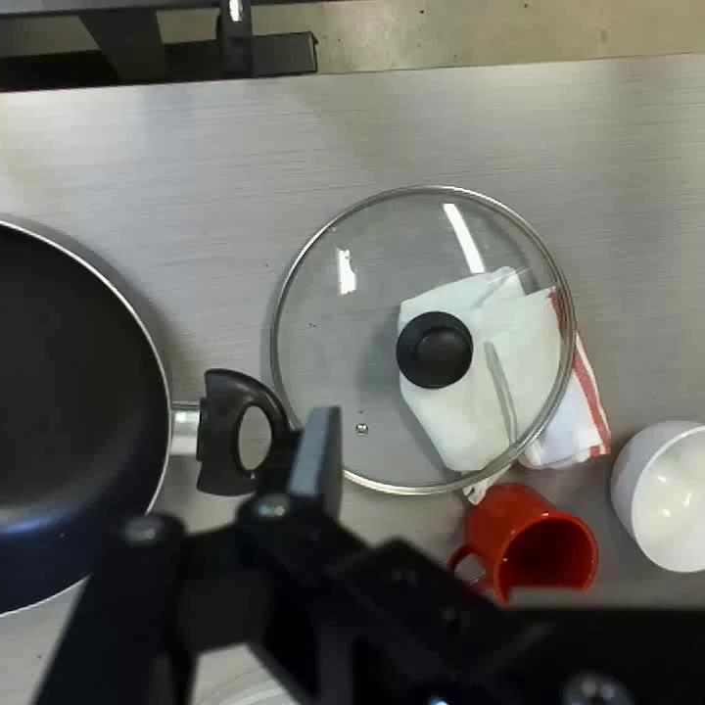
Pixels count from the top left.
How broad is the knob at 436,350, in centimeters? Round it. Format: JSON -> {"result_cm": 6}
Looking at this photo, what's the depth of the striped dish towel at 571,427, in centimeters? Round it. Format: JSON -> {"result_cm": 60}
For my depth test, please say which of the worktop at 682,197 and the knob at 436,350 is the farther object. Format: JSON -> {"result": "worktop"}
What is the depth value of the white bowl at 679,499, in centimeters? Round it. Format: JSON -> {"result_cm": 64}
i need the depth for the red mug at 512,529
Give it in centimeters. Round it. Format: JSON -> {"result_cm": 56}
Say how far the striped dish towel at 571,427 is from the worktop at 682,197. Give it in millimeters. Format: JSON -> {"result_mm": 221}
